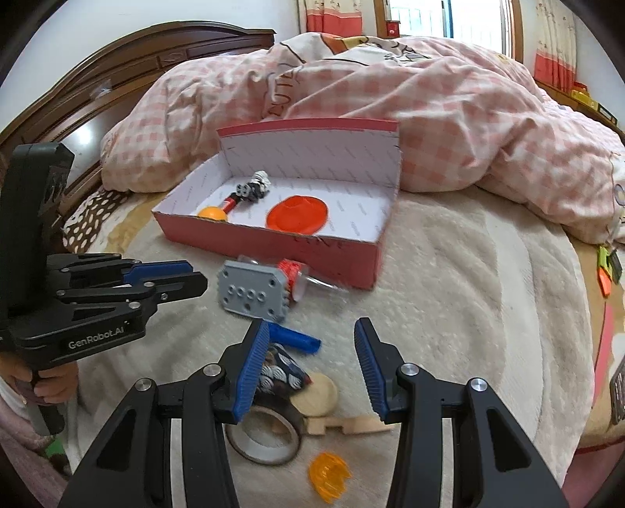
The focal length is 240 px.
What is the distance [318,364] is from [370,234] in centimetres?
13.6

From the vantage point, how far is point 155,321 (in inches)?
7.86

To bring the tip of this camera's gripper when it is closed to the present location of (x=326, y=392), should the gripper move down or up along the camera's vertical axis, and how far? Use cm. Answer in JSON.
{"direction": "down", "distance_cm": 4.6}

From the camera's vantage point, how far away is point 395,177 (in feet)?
0.91

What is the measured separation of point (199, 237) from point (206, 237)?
16 millimetres

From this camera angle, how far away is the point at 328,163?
0.992 ft

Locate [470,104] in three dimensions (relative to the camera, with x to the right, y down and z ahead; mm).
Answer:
(185, -184, 190)

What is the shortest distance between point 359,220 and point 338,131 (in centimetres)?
11.6

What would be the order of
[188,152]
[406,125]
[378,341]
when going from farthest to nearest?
[188,152] → [406,125] → [378,341]

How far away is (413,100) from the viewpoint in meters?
0.21

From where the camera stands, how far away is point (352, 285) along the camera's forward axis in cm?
20.0

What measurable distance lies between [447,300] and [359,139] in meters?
0.20

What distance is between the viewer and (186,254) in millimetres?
259

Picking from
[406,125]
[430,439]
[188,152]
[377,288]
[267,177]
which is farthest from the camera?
[188,152]

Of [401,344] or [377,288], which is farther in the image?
[377,288]

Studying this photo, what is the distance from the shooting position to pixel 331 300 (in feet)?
0.65

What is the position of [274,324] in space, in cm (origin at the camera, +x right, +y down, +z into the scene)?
(-2.9, 4.7, 17.6)

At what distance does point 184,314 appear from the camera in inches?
7.97

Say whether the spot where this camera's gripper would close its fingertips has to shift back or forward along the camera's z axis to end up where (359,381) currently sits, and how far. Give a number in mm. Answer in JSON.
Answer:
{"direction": "forward", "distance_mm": 20}

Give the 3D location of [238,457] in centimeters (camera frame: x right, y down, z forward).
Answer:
(-5.0, 13.2, 11.7)

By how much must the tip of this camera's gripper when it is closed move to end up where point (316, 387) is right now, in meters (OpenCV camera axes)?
(0.001, 0.044, 0.010)

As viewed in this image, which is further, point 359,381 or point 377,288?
point 377,288

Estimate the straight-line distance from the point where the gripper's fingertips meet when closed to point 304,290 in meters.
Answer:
0.07

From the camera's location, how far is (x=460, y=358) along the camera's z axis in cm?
14.3

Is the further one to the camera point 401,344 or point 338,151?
point 338,151

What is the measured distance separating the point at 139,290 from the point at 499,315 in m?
0.27

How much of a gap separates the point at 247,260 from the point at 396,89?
0.25 m
